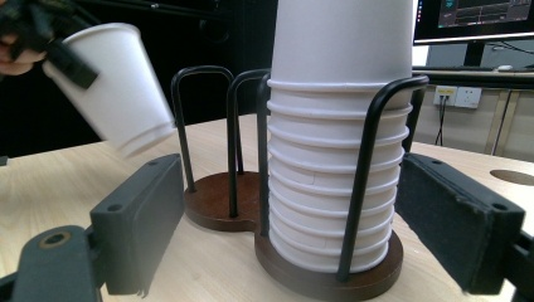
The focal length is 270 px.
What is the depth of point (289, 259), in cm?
17.6
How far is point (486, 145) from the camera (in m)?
1.207
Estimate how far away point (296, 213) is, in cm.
16.3
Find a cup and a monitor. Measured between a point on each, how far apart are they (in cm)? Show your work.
Cup: at (122, 105), depth ≈ 25.0 cm
Monitor: at (474, 22), depth ≈ 138.3 cm
Difference in the image plane ≈ 133.7 cm
Depth difference = 138.3 - 25.0 = 113.3 cm
Total distance = √(difference in the image plane² + depth difference²) = √(133.7² + 113.3²) = 175.3 cm
